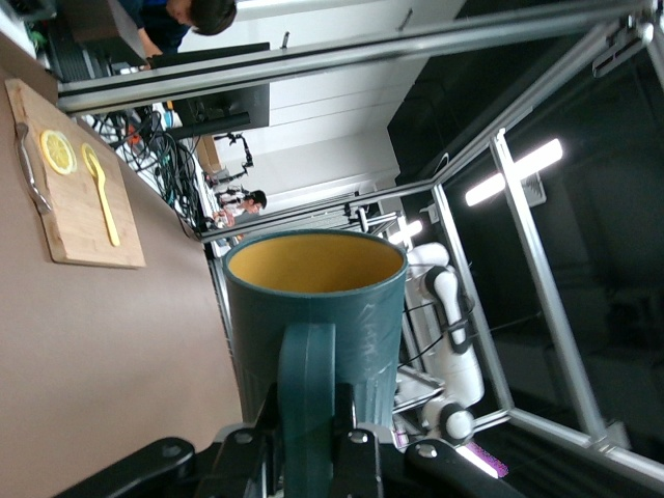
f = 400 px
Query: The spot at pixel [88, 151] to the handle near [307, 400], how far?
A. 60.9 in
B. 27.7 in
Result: B
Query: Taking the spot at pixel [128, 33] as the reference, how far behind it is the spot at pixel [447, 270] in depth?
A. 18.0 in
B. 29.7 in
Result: A
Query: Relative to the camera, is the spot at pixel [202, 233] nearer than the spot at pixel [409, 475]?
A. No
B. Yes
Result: A
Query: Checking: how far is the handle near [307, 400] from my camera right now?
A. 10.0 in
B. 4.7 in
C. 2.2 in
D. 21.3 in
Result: B
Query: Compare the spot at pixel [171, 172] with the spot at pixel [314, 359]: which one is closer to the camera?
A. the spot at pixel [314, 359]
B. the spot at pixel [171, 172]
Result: A
